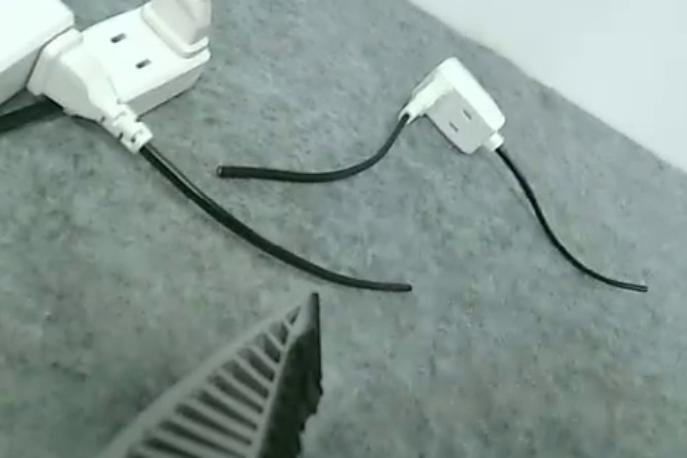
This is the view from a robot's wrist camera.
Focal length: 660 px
> What does the plug at 447,96 measure across? Round it. Spell it out.
Three centimetres.
> wondering how long the plug at 447,96 is
Round it. Spell it out.
Five centimetres.
> depth of the plug at 447,96
Round it. Spell it out.
Thirty-seven centimetres.
